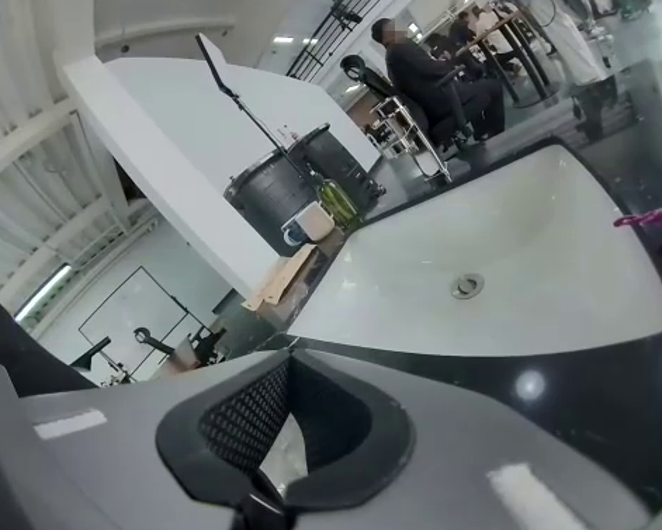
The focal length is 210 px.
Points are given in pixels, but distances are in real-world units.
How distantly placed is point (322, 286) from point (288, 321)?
9.9 centimetres

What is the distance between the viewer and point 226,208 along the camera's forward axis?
939mm

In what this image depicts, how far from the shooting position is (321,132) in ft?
6.092

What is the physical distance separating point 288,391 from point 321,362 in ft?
0.087

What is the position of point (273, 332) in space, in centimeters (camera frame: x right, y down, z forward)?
(-10.6, 12.9, 38.4)

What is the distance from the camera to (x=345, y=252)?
488 millimetres

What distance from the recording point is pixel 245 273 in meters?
0.953

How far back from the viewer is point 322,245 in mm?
573

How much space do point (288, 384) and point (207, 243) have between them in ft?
3.080

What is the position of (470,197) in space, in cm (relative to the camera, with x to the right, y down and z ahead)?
(23.7, -10.8, 32.6)

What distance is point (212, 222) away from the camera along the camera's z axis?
88.3 centimetres

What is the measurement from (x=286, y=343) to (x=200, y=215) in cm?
82.1

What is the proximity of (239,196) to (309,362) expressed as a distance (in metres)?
1.422

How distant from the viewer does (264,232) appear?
4.639 feet

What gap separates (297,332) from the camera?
0.359 meters

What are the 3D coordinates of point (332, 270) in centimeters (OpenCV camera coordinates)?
(0.3, 1.2, 45.9)

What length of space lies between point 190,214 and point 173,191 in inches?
5.46

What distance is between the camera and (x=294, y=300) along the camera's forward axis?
0.435 m
